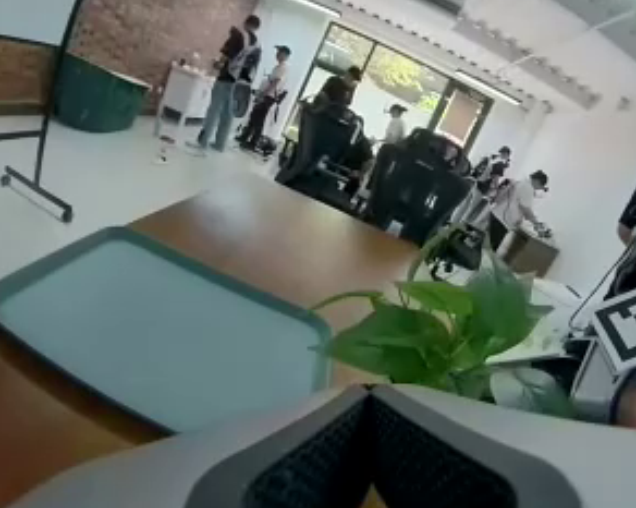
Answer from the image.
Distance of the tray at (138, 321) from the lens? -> 351mm.
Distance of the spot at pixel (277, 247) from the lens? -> 654mm.
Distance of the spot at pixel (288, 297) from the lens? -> 516mm.
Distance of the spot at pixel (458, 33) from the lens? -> 3432mm.
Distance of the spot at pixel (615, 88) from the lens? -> 2749mm.
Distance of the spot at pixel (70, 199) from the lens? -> 1819mm.
